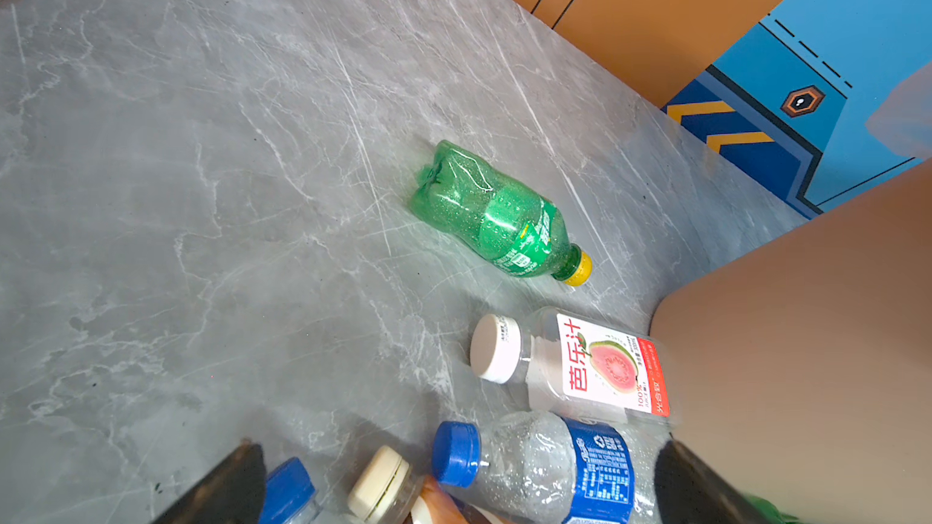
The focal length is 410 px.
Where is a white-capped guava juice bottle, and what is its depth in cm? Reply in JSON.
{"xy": [586, 368], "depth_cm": 27.0}
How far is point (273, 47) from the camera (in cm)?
32.7
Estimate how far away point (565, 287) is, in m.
0.359
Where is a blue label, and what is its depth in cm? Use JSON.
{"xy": [603, 494], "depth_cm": 23.0}
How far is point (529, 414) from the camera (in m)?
0.245
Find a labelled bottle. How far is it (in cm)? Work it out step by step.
Pixel: (473, 202)
Edge pixels: (483, 258), (528, 186)
Apparent size = sqrt((528 - 483)^2 + (258 - 186)^2) = 85 px
Actual size: about 5.9 cm
Depth = focal length * actual size / apparent size = 410 * 5.9 / 85 = 28.5 cm
